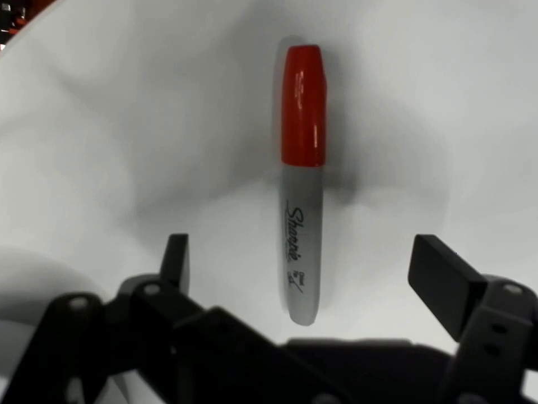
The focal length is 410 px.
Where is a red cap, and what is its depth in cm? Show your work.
Position in the image: (304, 74)
Endpoints: (302, 166), (305, 45)
Span in pixels = sqrt((305 - 302)^2 + (166 - 45)^2) = 121 px
Physical span ≈ 5.1 cm
Depth = focal length * physical span / span in pixels = 410 * 5.1 / 121 = 17.3 cm
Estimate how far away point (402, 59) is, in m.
0.185
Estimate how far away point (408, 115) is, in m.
0.194
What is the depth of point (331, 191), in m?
0.207
